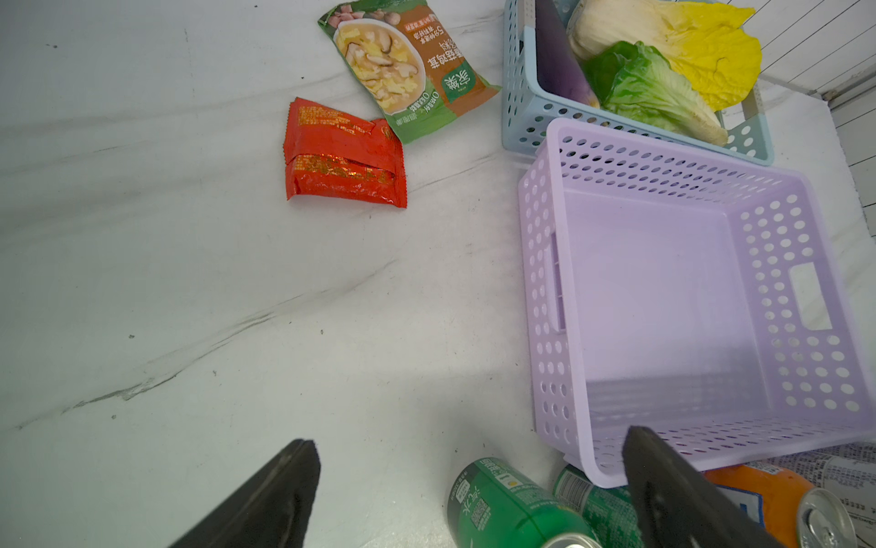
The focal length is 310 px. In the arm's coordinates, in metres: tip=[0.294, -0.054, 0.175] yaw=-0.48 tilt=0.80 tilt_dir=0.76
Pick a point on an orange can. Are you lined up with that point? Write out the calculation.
Orange can: pixel (801, 514)
Spot straight below the gripper: (385, 399)
Offset right in the image ≈ 0.245 m
Offset up in the image ≈ -0.062 m
Image right, in the arm's axes = (cos(yaw), sin(yaw)) = (cos(-0.48), sin(-0.48)) = (0.887, -0.462)
Image up, in the arm's axes = (-sin(yaw), cos(yaw)) = (0.462, 0.887)
Move = offset right × image right + offset up × image up = 0.245 × (0.887, -0.462) + (-0.062) × (0.462, 0.887) = (0.189, -0.168) m
New position = tip + move = (0.294, -0.054) + (0.189, -0.168) = (0.483, -0.222) m
Distance to move = √(0.189² + (-0.168)²) = 0.253 m
Lined up (within 0.02 m)? 0.253 ≥ 0.02, so no
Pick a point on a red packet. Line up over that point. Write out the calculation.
Red packet: pixel (345, 160)
Spot straight below the gripper: (385, 399)
Offset right in the image ≈ -0.045 m
Offset up in the image ≈ 0.175 m
Image right, in the arm's axes = (cos(yaw), sin(yaw)) = (cos(-0.48), sin(-0.48)) = (0.887, -0.462)
Image up, in the arm's axes = (-sin(yaw), cos(yaw)) = (0.462, 0.887)
Move = offset right × image right + offset up × image up = -0.045 × (0.887, -0.462) + 0.175 × (0.462, 0.887) = (0.041, 0.176) m
New position = tip + move = (0.294, -0.054) + (0.041, 0.176) = (0.335, 0.122) m
Distance to move = √(0.041² + 0.176²) = 0.181 m
Lined up already (within 0.02 m)? 0.181 ≥ 0.02, so no
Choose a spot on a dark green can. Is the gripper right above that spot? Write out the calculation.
Dark green can: pixel (503, 512)
Spot straight below the gripper: (385, 399)
Offset right in the image ≈ 0.060 m
Offset up in the image ≈ -0.053 m
Image right, in the arm's axes = (cos(yaw), sin(yaw)) = (cos(-0.48), sin(-0.48)) = (0.887, -0.462)
Image up, in the arm's axes = (-sin(yaw), cos(yaw)) = (0.462, 0.887)
Move = offset right × image right + offset up × image up = 0.060 × (0.887, -0.462) + (-0.053) × (0.462, 0.887) = (0.029, -0.075) m
New position = tip + move = (0.294, -0.054) + (0.029, -0.075) = (0.323, -0.129) m
Distance to move = √(0.029² + (-0.075)²) = 0.080 m
Lined up (within 0.02 m)? 0.080 ≥ 0.02, so no
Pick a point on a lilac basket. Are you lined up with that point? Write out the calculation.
Lilac basket: pixel (691, 329)
Spot straight below the gripper: (385, 399)
Offset right in the image ≈ 0.341 m
Offset up in the image ≈ 0.060 m
Image right, in the arm's axes = (cos(yaw), sin(yaw)) = (cos(-0.48), sin(-0.48)) = (0.887, -0.462)
Image up, in the arm's axes = (-sin(yaw), cos(yaw)) = (0.462, 0.887)
Move = offset right × image right + offset up × image up = 0.341 × (0.887, -0.462) + 0.060 × (0.462, 0.887) = (0.330, -0.104) m
New position = tip + move = (0.294, -0.054) + (0.330, -0.104) = (0.624, -0.158) m
Distance to move = √(0.330² + (-0.104)²) = 0.346 m
Lined up (within 0.02 m)? 0.346 ≥ 0.02, so no
